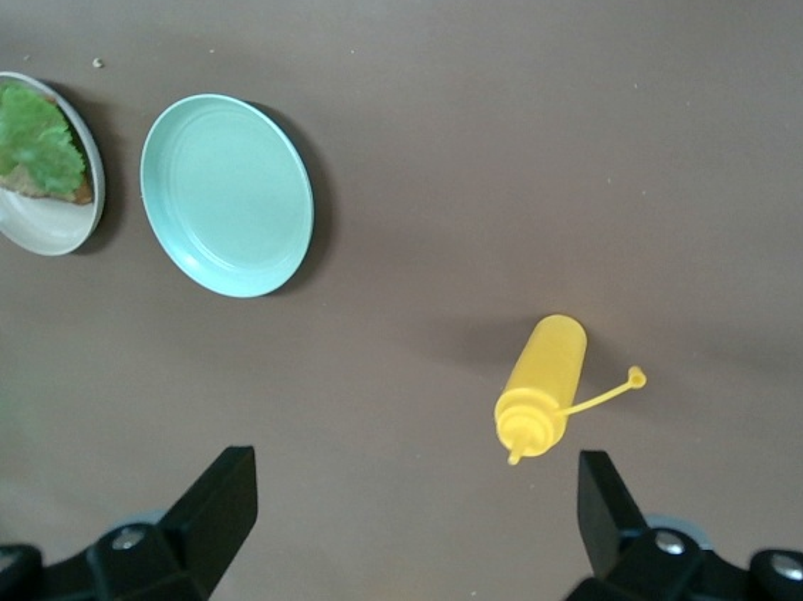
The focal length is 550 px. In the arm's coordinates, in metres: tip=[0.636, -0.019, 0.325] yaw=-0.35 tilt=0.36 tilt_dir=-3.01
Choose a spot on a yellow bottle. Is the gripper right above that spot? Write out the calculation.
Yellow bottle: pixel (535, 408)
Spot straight below the gripper: (562, 230)
Error right in the image: about 0.004 m
Error up in the image: about -0.085 m
Image right, in the arm's axes = (cos(yaw), sin(yaw)) = (cos(-0.35), sin(-0.35)) = (0.939, -0.343)
Image up, in the arm's axes = (-sin(yaw), cos(yaw)) = (0.343, 0.939)
Move = error right * image right + error up * image up = 0.004 * (0.939, -0.343) + (-0.085) * (0.343, 0.939) = (-0.025, -0.081) m
Goal = tip + move = (0.636, -0.019) + (-0.025, -0.081) = (0.611, -0.100) m
Length of the move = sqrt((-0.025)^2 + (-0.081)^2) = 0.085 m
Lined up (within 0.02 m)? 0.085 >= 0.02, so no
